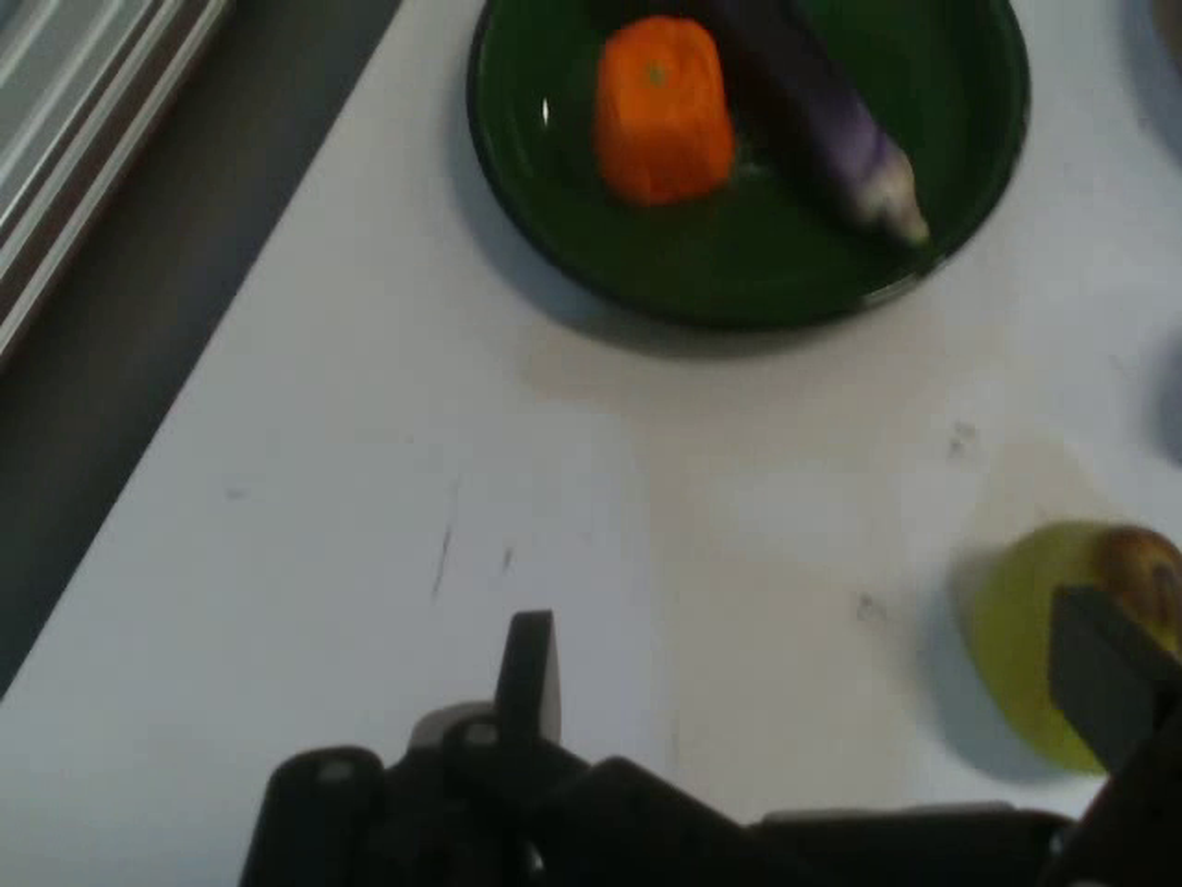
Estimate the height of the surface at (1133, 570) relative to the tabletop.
It's 7.6 cm up.
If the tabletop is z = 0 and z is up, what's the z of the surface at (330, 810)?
It's 28.3 cm up.
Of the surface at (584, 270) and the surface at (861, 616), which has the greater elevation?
The surface at (584, 270) is higher.
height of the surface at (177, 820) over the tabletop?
Its height is 0.0 cm.
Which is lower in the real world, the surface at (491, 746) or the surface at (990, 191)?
It's the surface at (990, 191).
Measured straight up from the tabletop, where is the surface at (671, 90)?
It's 4.8 cm up.
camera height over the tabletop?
The camera is at 40.1 cm.
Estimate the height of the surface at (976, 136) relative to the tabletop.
It's 1.7 cm up.
